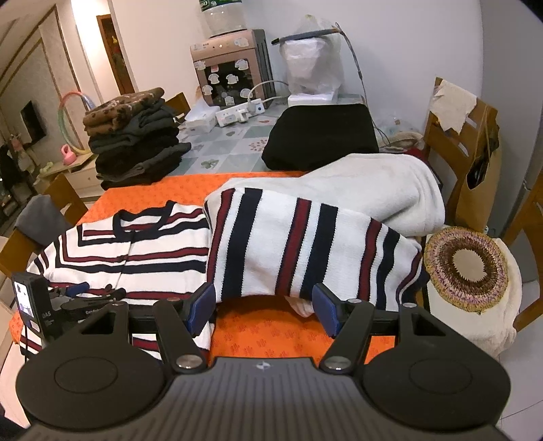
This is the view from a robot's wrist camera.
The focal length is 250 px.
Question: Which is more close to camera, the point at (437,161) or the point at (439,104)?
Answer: point at (439,104)

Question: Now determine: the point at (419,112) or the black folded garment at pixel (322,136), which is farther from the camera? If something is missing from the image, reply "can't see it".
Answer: point at (419,112)

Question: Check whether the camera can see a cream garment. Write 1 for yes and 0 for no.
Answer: 1

